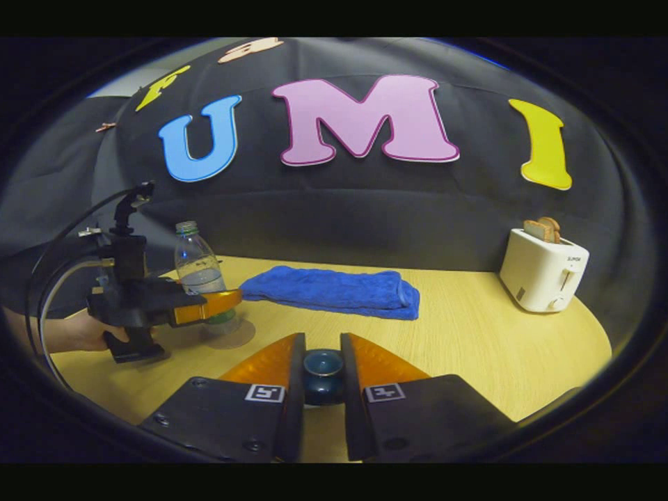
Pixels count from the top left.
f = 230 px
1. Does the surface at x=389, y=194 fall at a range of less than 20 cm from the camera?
No.
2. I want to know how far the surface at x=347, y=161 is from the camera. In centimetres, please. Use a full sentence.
From the viewpoint of this photo, the surface at x=347, y=161 is 44.2 cm away.
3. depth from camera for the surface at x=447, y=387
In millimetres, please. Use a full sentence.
In camera coordinates, the surface at x=447, y=387 has a depth of 64 mm.
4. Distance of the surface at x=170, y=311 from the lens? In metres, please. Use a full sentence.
Measured from the camera, the surface at x=170, y=311 is 0.191 m away.
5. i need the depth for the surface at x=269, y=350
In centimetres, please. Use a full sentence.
The distance between the lens and the surface at x=269, y=350 is 11.2 cm.
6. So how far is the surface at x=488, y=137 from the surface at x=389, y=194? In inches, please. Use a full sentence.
In the real scene, the surface at x=488, y=137 and the surface at x=389, y=194 are separated by 11.3 in, point to point.
